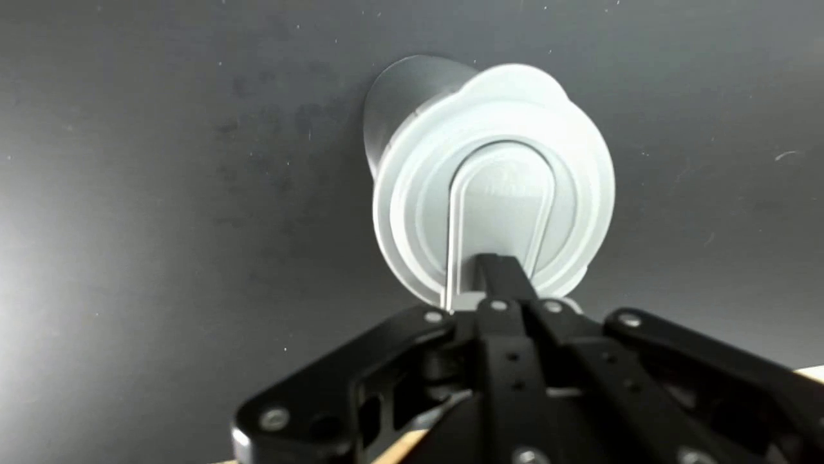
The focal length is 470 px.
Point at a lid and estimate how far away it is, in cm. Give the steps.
Location: (496, 178)
Endpoints: (373, 202), (612, 169)
Apparent size = sqrt((612 - 373)**2 + (202 - 169)**2) = 241 px
Real size ~ 8.7 cm
Distance = focal length * real size / apparent size = 470 * 8.7 / 241 = 17.0 cm
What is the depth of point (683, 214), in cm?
45.2
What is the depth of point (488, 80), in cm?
15.0
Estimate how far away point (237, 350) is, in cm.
45.7
